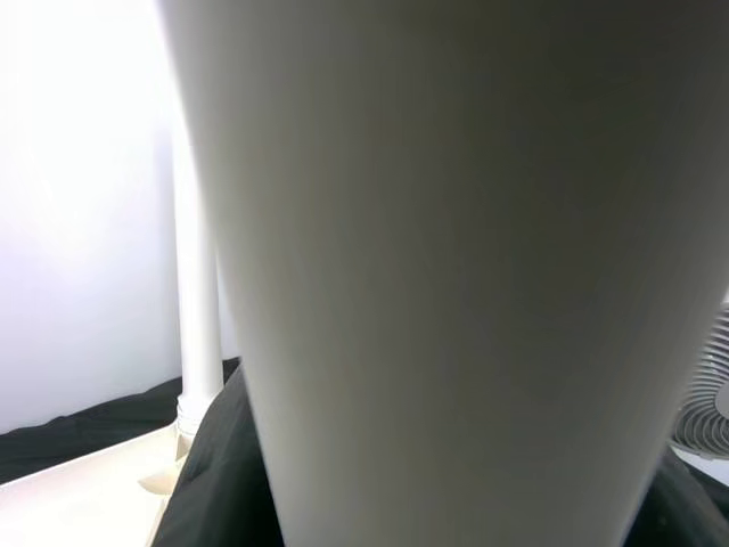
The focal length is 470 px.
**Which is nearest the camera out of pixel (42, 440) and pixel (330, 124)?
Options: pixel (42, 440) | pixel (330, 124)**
pixel (330, 124)

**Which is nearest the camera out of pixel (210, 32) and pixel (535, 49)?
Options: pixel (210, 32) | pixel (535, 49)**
pixel (535, 49)

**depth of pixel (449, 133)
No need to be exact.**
4 centimetres.

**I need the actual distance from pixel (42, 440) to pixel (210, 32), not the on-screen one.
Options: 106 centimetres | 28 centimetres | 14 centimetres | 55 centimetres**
55 centimetres

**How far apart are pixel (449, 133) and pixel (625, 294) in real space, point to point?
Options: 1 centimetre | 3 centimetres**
3 centimetres

